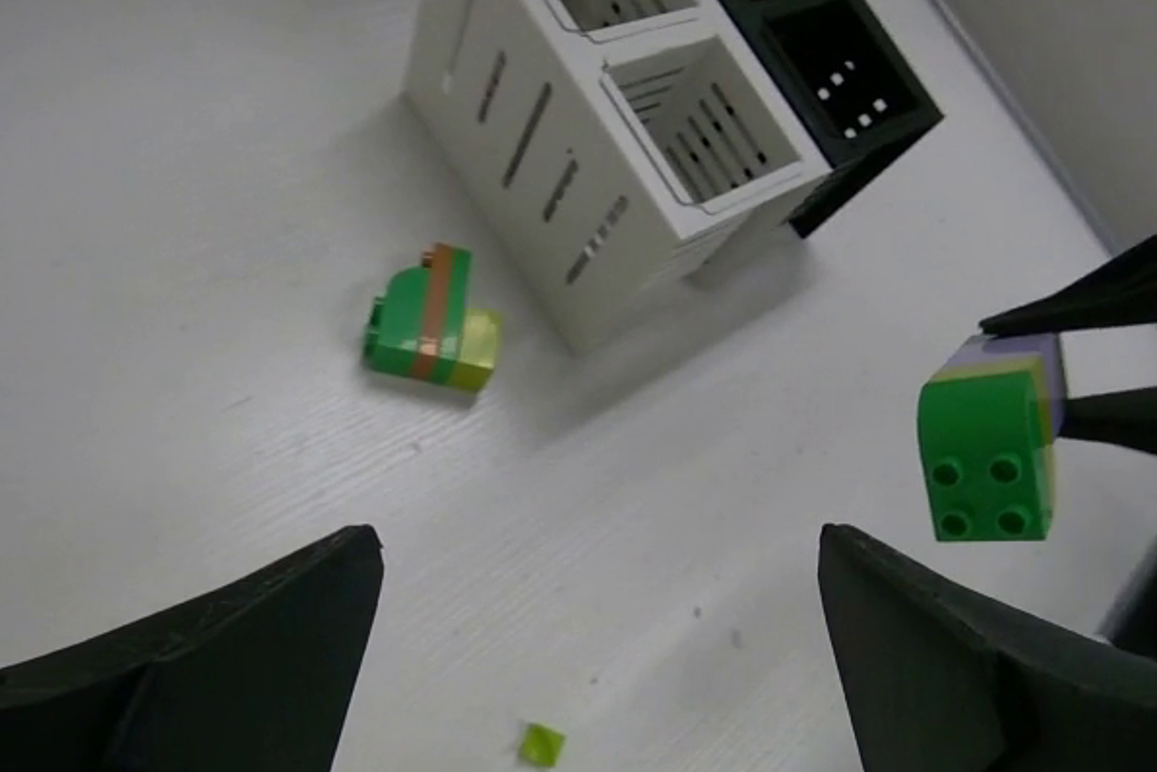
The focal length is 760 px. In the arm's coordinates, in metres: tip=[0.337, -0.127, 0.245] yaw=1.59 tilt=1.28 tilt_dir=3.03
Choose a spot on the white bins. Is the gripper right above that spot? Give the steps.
White bins: at (578, 160)
Where the gripper would land: (417, 659)
Gap right in the image ≈ 0.037 m
Gap up in the image ≈ 0.213 m
Image right, in the arm's axes = (cos(yaw), sin(yaw)) = (cos(1.59), sin(1.59)) = (-0.019, 1.000)
Image up, in the arm's axes = (-sin(yaw), cos(yaw)) = (-1.000, -0.019)
Move = gap right × image right + gap up × image up = 0.037 × (-0.019, 1.000) + 0.213 × (-1.000, -0.019) = (-0.214, 0.033) m
Goal = tip + move = (0.337, -0.127) + (-0.214, 0.033) = (0.123, -0.094) m
Distance to move = √((-0.214)² + 0.033²) = 0.217 m
Lined up (within 0.02 m)? 0.217 ≥ 0.02, so no
